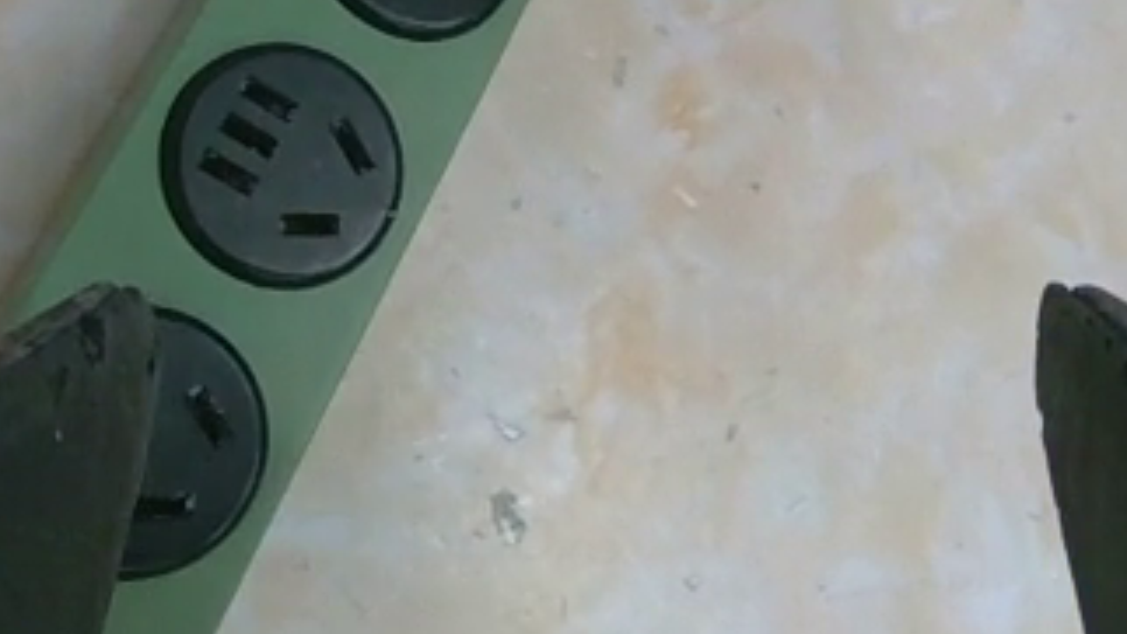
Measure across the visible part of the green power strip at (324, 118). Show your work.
True size ≈ 4.6 cm
Endpoints: (168, 40), (440, 176)
Size in pixels = √((440 - 168)² + (176 - 40)²) = 304 px
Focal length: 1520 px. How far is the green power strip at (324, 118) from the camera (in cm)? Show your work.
Depth = focal length · true size / size in pixels = 1520 · 4.6 / 304 = 23.0 cm
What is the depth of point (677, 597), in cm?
27.4
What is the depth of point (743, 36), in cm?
30.5
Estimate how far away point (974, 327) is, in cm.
32.0
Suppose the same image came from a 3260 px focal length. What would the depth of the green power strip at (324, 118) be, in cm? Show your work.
Depth = focal length · true size / size in pixels = 3260 · 4.6 / 304 = 49.3 cm
